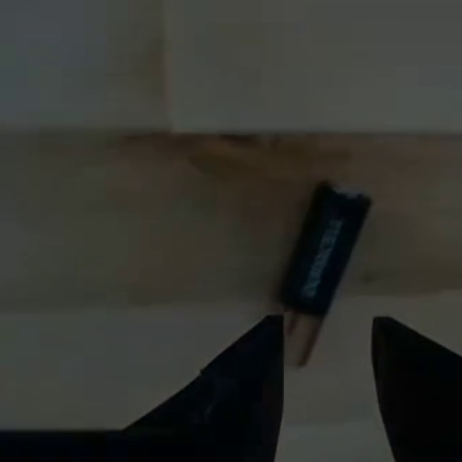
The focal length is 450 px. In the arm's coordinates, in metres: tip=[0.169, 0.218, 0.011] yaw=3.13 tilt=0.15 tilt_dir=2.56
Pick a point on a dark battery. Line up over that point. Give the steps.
Dark battery: pixel (324, 265)
Going straight down, the gripper lands at: (321, 299)
Error right in the image: about 0.001 m
Error up in the image: about 0.010 m
Image right, in the arm's axes = (cos(yaw), sin(yaw)) = (cos(3.13), sin(3.13)) = (-1.000, 0.012)
Image up, in the arm's axes = (-sin(yaw), cos(yaw)) = (-0.012, -1.000)
Move = error right * image right + error up * image up = 0.001 * (-1.000, 0.012) + 0.010 * (-0.012, -1.000) = (-0.001, -0.010) m
Goal = tip + move = (0.169, 0.218) + (-0.001, -0.010) = (0.168, 0.208) m
Distance to move = sqrt((-0.001)^2 + (-0.010)^2) = 0.010 m
Lined up before the move (within 0.02 m)? 0.010 < 0.02, so yes
